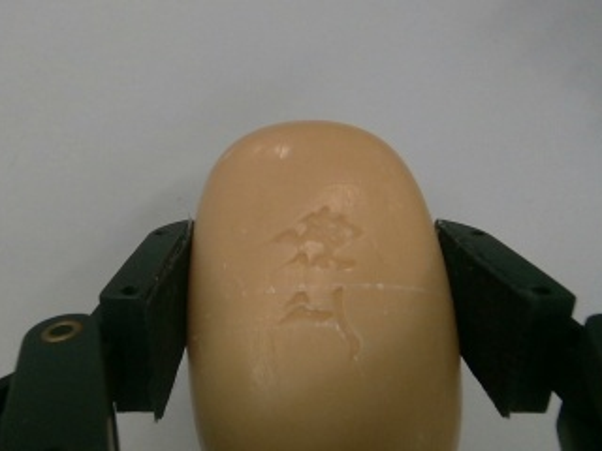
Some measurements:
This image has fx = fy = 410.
farther from camera (pixel (91, 295) vs pixel (125, 279))	pixel (91, 295)
pixel (595, 147) depth (from camera)	7.5 inches
dist pixel (375, 21) to pixel (348, 363)	8.1 inches
spatial distance pixel (91, 295) to pixel (125, 279)	3.7 inches
farther from lens, pixel (348, 363) or pixel (554, 128)	pixel (554, 128)
